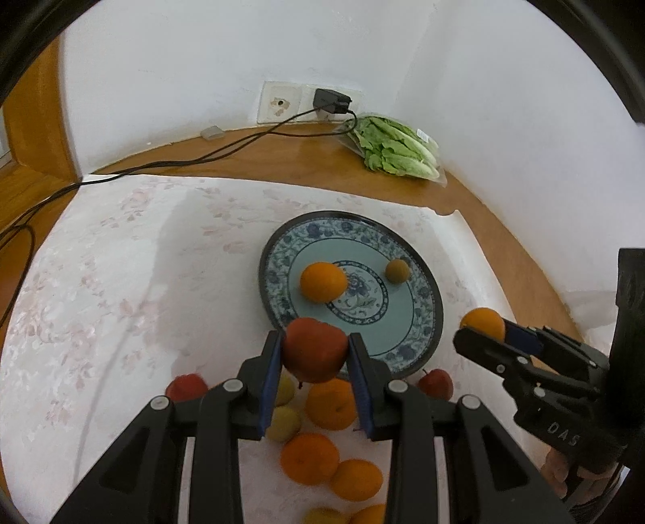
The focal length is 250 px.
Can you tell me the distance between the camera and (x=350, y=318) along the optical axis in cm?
20.3

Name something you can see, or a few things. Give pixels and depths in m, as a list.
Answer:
- red apple (315, 349): 0.103 m
- small yellowish fruit (397, 270): 0.228 m
- cloth (101, 302): 0.150 m
- patterned plate (427, 282): 0.237 m

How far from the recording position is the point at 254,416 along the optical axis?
0.223ft

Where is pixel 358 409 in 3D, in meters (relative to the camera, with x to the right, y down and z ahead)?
(0.018, 0.051, 0.083)

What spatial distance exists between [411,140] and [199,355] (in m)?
0.475

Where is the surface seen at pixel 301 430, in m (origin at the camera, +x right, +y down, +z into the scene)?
(-0.007, 0.105, 0.143)

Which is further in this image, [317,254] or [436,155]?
[436,155]

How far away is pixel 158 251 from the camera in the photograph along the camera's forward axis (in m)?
0.195

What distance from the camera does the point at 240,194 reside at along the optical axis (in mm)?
273

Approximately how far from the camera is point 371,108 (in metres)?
0.531

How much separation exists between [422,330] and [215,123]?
433 mm

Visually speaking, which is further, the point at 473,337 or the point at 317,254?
the point at 317,254

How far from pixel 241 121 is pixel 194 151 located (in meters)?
0.121

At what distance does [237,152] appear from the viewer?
0.331 metres

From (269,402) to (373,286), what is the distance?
17.0cm

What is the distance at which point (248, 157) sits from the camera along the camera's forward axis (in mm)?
327

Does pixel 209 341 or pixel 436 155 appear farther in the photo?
pixel 436 155

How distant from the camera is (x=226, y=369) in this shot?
6.18 inches
